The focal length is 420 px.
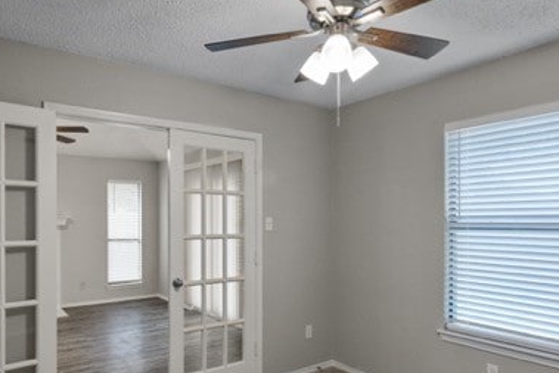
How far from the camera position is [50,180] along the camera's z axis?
2391 mm

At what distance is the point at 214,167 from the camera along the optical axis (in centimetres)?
330

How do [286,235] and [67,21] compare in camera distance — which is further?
[286,235]

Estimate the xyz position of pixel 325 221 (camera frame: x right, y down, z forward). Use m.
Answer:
(0.42, 0.35, 4.02)

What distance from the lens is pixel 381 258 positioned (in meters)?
3.59

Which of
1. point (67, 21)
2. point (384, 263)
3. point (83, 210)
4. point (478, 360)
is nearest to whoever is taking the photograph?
point (67, 21)

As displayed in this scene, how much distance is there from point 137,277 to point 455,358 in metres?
5.48

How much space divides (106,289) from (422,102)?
5.64 meters

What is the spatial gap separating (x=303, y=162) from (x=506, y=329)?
204 centimetres

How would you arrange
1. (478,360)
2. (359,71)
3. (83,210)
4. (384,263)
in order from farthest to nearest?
(83,210) > (384,263) > (478,360) > (359,71)

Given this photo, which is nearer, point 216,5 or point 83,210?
point 216,5

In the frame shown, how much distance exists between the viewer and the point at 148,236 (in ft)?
23.6

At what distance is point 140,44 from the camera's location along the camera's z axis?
8.56 ft

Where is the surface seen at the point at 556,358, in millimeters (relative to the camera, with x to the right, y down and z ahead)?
(1653, 1047, 2560)

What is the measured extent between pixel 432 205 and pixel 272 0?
6.42 feet

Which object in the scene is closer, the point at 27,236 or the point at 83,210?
the point at 27,236

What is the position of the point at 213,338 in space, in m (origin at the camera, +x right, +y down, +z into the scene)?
(-0.54, 1.22, 3.21)

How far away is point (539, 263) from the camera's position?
2709 mm

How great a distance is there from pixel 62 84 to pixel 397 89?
99.1 inches

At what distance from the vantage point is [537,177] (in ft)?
9.03

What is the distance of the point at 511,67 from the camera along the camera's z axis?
2943 mm

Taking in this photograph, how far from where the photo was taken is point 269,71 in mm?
3135

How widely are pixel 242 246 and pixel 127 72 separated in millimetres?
1567
